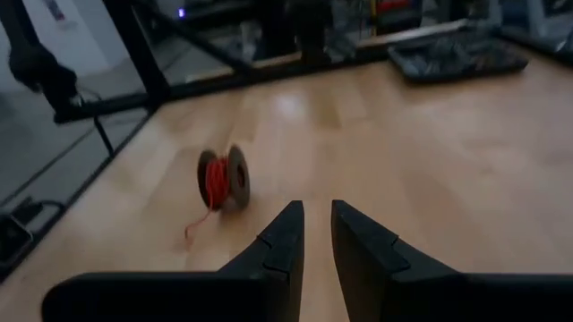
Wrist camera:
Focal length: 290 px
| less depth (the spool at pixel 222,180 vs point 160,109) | spool at pixel 222,180 |
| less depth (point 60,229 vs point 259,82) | point 60,229 |
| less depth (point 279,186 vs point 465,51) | point 279,186 |
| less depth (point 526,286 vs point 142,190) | point 526,286 |
